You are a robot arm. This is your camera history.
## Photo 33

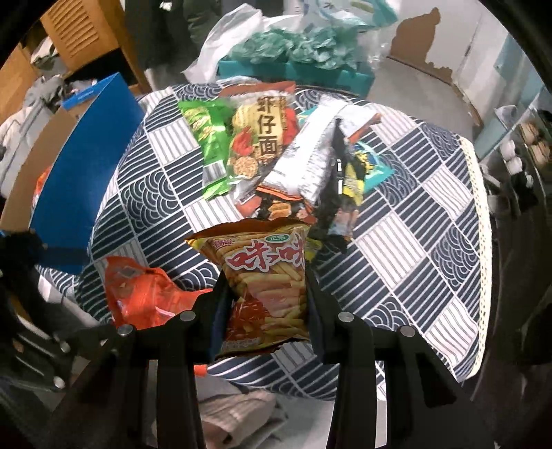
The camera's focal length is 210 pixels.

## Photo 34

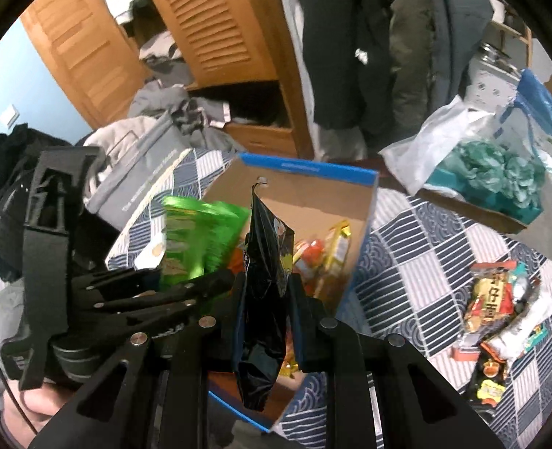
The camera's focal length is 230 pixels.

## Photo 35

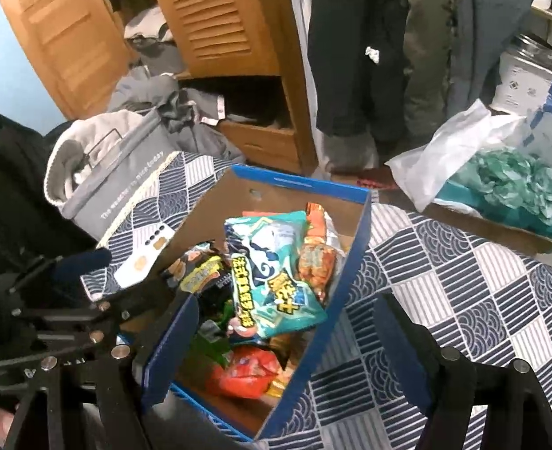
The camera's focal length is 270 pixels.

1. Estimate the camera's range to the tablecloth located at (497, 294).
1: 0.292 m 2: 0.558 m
1
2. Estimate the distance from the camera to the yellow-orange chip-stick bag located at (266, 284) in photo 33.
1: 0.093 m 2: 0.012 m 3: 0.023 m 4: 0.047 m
1
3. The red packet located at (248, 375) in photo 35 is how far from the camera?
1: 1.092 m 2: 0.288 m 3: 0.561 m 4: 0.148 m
2
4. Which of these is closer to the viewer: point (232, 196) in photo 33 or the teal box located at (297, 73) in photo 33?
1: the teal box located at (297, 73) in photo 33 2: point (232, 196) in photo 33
2
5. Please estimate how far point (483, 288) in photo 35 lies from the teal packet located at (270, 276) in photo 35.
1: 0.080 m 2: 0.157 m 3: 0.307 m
3
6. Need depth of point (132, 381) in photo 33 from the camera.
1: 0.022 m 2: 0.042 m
2
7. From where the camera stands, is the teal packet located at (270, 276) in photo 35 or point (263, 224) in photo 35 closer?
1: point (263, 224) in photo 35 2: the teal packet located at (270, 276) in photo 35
2
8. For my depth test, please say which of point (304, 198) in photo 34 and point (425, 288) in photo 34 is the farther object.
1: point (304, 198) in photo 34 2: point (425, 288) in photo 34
1
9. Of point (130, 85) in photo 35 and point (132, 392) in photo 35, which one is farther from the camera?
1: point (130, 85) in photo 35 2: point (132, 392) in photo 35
1
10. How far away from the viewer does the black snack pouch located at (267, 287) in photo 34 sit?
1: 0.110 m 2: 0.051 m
1
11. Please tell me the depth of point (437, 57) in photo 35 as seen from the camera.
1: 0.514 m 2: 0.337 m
2
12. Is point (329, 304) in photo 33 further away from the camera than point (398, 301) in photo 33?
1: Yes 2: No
2
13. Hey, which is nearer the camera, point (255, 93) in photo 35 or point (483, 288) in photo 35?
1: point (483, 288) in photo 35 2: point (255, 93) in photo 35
1
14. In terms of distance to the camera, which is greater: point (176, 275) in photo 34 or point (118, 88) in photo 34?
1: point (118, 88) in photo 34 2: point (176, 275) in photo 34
1
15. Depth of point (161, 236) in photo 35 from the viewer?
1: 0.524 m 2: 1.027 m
1
